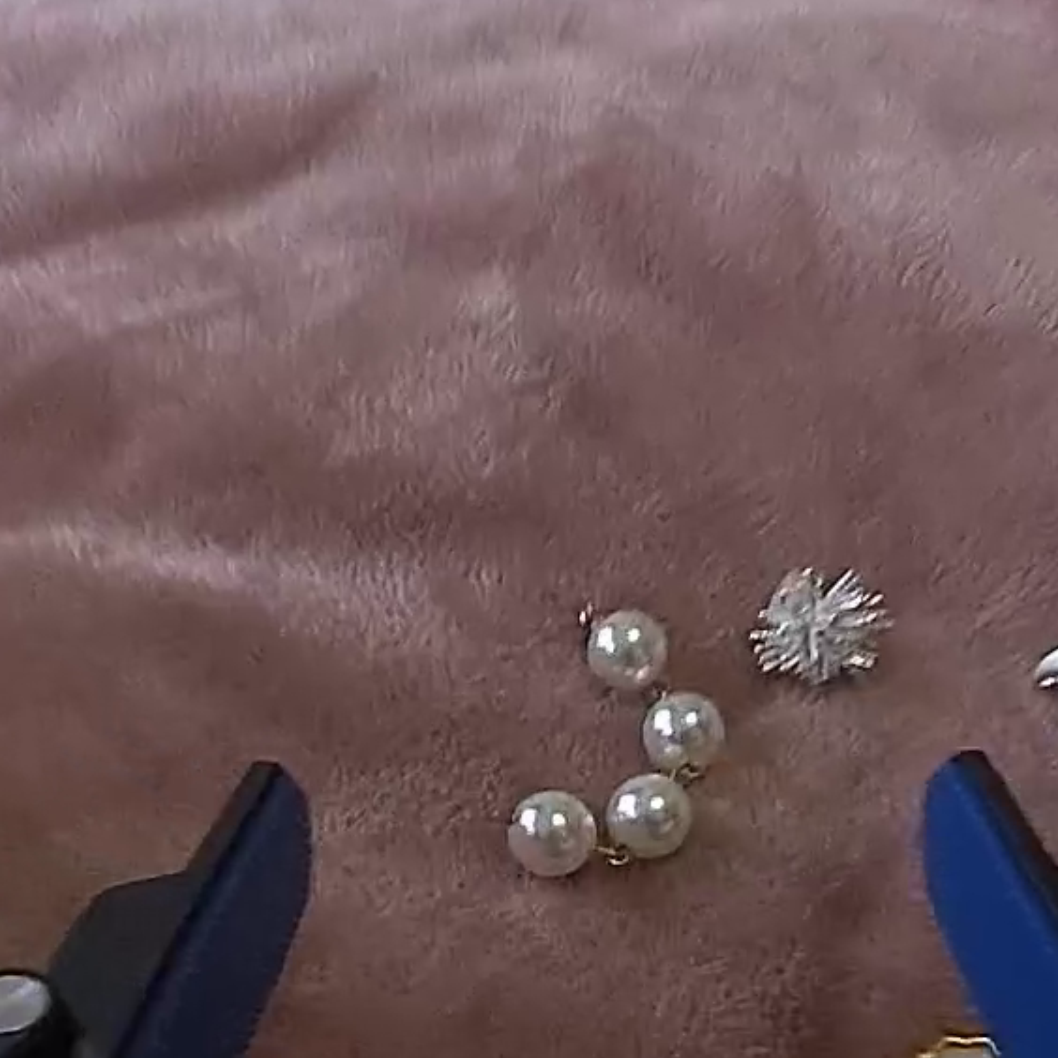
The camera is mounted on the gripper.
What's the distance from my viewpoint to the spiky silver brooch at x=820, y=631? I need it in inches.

About 6.8 inches

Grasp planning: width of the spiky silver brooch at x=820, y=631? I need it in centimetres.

About 1.9 centimetres

